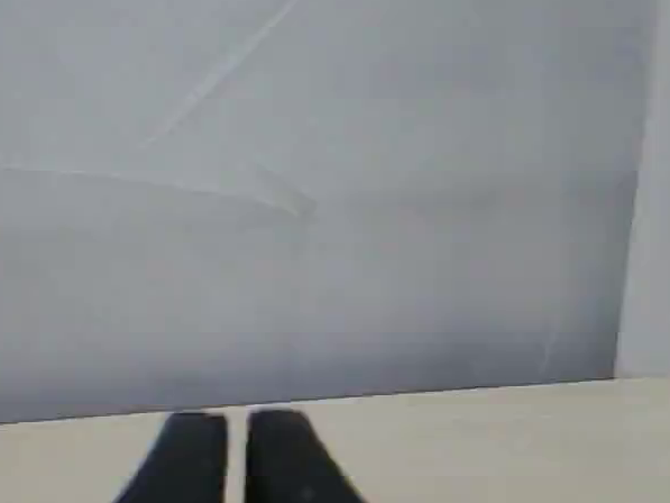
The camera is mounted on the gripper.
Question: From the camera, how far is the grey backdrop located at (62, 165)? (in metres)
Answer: 0.668 m.

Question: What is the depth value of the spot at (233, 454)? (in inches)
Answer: 4.2 in.

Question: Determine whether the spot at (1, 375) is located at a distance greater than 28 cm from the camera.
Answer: Yes.

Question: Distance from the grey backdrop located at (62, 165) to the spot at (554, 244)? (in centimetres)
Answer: 34.4 cm.

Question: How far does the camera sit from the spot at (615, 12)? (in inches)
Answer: 26.8 in.

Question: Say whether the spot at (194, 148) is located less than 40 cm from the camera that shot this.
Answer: No.

